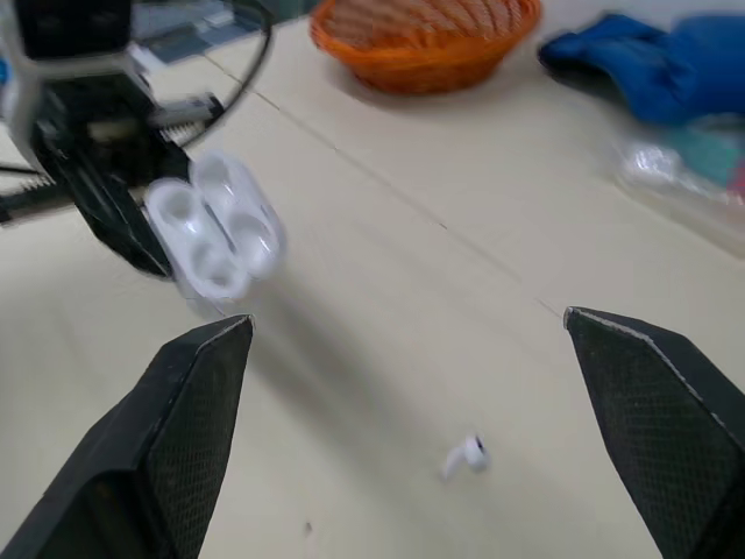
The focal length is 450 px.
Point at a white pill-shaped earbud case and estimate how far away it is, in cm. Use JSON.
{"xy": [218, 227], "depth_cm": 17.1}
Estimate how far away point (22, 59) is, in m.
0.188
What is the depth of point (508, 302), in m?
0.341
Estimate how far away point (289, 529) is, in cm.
23.8
